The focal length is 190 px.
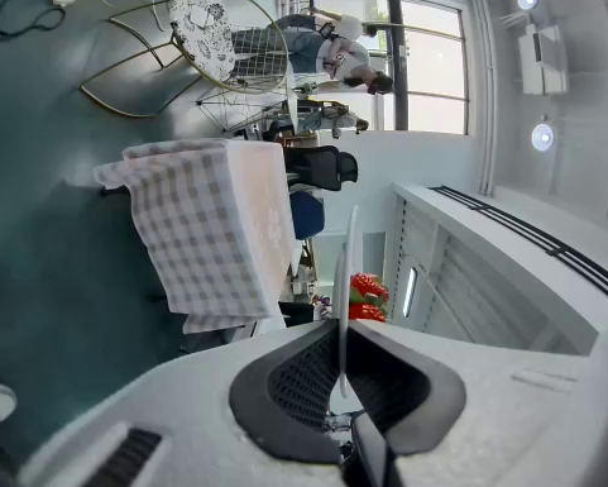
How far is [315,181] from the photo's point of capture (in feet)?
5.679

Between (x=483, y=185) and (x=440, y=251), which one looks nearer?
(x=440, y=251)

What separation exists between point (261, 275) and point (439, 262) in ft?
9.713

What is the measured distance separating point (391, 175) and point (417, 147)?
905 mm

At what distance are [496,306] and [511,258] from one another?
34.44 inches

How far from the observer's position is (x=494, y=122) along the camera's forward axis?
246.5cm

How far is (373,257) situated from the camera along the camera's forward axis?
5038 mm

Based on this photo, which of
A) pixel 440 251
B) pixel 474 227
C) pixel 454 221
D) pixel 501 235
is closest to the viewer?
pixel 501 235

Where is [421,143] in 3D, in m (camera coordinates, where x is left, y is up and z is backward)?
(-2.578, 2.260, -3.412)

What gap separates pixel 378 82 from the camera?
1.062m

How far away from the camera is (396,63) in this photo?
282.1 centimetres

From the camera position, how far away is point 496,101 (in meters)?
2.212

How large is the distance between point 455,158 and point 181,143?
5.226 metres

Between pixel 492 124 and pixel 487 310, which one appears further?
pixel 492 124

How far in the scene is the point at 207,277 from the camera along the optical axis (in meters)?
0.649

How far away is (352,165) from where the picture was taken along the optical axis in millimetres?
1451

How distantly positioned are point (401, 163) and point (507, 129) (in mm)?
2956

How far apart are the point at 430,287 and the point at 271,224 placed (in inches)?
133.05

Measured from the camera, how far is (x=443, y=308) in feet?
8.701

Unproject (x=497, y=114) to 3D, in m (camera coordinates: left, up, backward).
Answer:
(-4.204, 2.900, -2.338)

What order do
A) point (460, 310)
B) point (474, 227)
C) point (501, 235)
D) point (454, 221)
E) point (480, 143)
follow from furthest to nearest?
point (480, 143) > point (460, 310) > point (454, 221) > point (474, 227) > point (501, 235)

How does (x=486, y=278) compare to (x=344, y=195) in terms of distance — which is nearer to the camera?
(x=486, y=278)

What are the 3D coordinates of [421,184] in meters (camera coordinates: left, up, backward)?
(-2.769, 1.416, -3.845)
